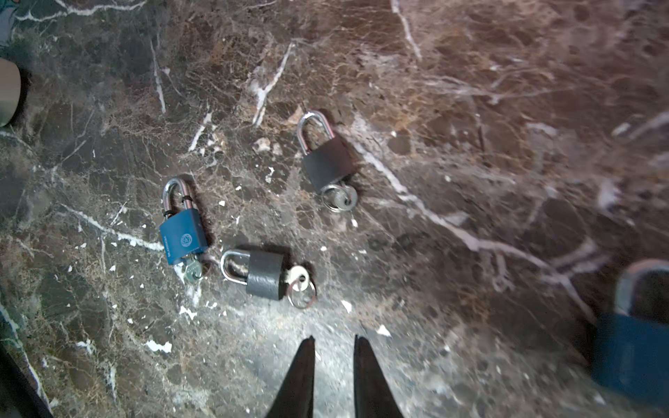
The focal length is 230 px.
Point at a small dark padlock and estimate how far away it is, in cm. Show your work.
Position in the image: (328, 164)
Edges: (302, 160), (340, 139)
Span in the image = √((340 - 302)² + (160 - 139)²) = 43 px
True span ≈ 3.1 cm
Distance = focal length · true span / span in the image = 230 · 3.1 / 43 = 16.6 cm
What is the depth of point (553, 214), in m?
0.13
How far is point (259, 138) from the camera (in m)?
0.20
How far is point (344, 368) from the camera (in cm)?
16.1
